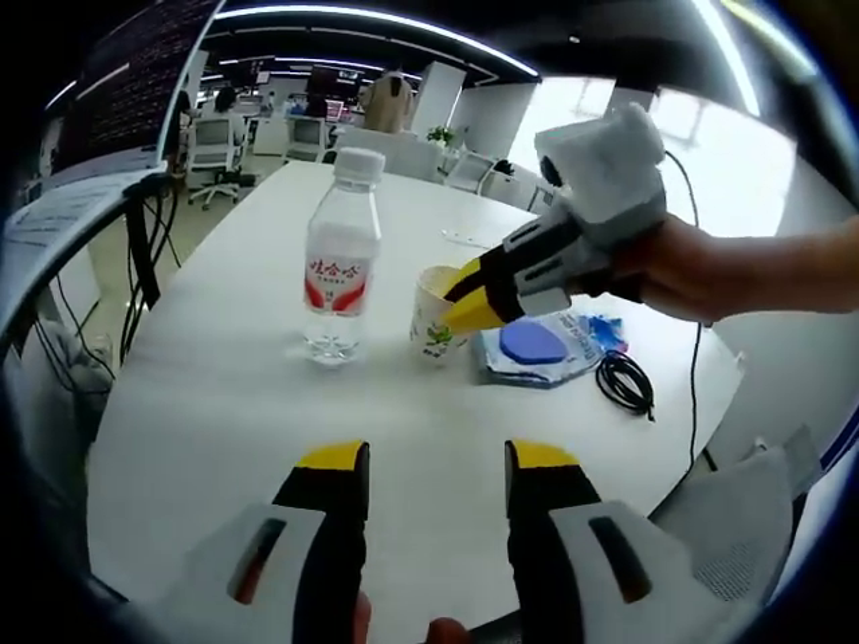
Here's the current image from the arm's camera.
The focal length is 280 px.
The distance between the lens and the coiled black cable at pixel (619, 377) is 0.371m.
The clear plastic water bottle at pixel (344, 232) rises 0.170m from the table.
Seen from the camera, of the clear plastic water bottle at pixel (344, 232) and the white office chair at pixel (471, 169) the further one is the white office chair.
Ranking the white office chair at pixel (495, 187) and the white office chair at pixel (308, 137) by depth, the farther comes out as the white office chair at pixel (495, 187).
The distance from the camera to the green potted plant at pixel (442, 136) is 3.026m.
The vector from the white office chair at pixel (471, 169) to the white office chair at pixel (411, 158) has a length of 1.554m.
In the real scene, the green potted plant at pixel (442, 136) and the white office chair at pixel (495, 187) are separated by 0.953m, point to point.
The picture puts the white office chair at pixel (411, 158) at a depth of 1.082m.
